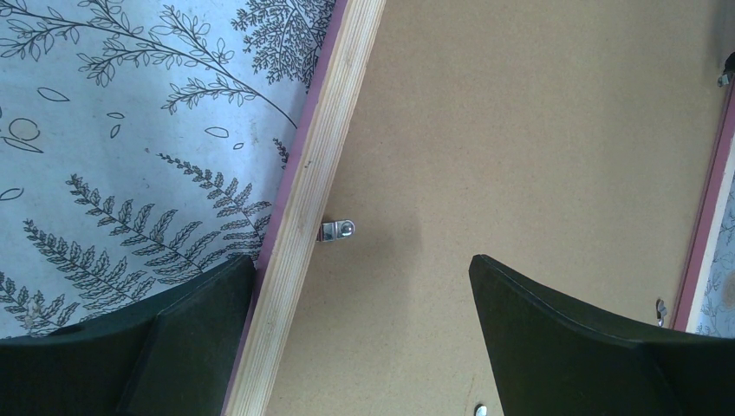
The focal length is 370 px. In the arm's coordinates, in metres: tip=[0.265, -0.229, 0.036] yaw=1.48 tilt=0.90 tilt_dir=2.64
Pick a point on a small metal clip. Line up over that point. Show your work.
Small metal clip: pixel (335, 230)
Where the gripper would land: (344, 251)
Error right in the picture: about -0.005 m
Error up in the picture: about 0.011 m
Picture right, in the arm's axes = (cos(yaw), sin(yaw)) = (cos(1.48), sin(1.48)) = (0.091, 0.996)
Picture up, in the arm's axes = (-sin(yaw), cos(yaw)) = (-0.996, 0.091)
Move = error right * picture right + error up * picture up = -0.005 * (0.091, 0.996) + 0.011 * (-0.996, 0.091) = (-0.011, -0.004) m
Target = tip + move = (0.265, -0.229) + (-0.011, -0.004) = (0.254, -0.233) m
Length of the move = sqrt((-0.011)^2 + (-0.004)^2) = 0.012 m
Already lined up (within 0.02 m)? 0.012 < 0.02, so yes
